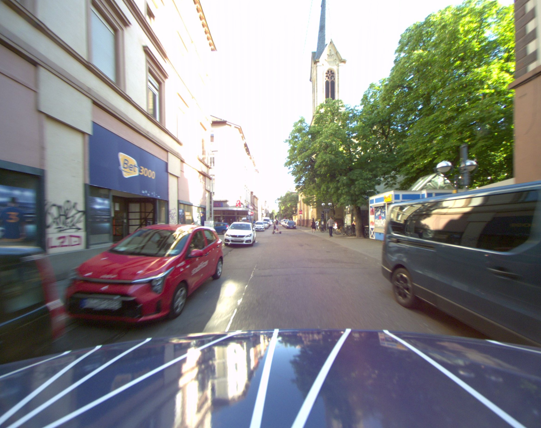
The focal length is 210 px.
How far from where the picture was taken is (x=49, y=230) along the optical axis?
16.9 feet

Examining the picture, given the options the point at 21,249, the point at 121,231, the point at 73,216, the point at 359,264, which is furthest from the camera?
the point at 121,231

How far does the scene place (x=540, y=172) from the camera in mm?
4980

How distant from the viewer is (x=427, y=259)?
3.02 metres

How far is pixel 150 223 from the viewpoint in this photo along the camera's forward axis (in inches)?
383

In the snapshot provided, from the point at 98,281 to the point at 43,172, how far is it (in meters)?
3.90

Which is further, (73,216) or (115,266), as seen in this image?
(73,216)

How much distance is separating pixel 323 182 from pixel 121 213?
1425cm

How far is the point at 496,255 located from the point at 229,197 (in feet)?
92.7

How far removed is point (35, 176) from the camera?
4.85 metres

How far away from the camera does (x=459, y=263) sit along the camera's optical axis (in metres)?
2.51

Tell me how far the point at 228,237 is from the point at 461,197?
11.9m

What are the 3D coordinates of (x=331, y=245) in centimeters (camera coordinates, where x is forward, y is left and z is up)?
(1328, -392, -204)

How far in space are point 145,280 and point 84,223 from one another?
4.39m

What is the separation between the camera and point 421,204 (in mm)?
11871

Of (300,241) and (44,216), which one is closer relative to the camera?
(44,216)

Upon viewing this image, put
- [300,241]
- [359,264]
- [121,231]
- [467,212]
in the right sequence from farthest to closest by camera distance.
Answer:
[300,241] → [121,231] → [359,264] → [467,212]

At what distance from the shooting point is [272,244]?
14.4 meters

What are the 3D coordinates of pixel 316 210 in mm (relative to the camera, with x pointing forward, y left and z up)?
(34115, -7553, 541)

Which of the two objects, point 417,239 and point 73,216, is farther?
point 73,216

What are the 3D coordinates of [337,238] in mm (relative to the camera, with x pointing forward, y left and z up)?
(17600, -5631, -2057)

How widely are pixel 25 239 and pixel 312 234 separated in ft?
71.2

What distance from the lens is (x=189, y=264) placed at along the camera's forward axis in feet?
13.1
